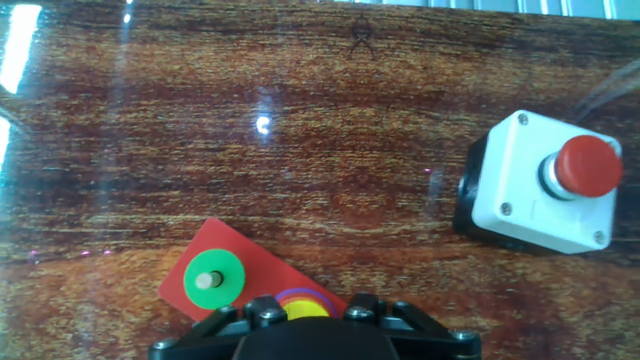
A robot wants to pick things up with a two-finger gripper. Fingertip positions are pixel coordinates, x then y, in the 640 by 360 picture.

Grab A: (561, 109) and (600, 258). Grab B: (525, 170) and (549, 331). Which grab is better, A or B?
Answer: A

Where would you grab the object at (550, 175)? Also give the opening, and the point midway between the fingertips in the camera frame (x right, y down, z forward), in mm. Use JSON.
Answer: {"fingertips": [[549, 106], [551, 253]], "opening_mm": 89, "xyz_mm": [133, 1, 266]}

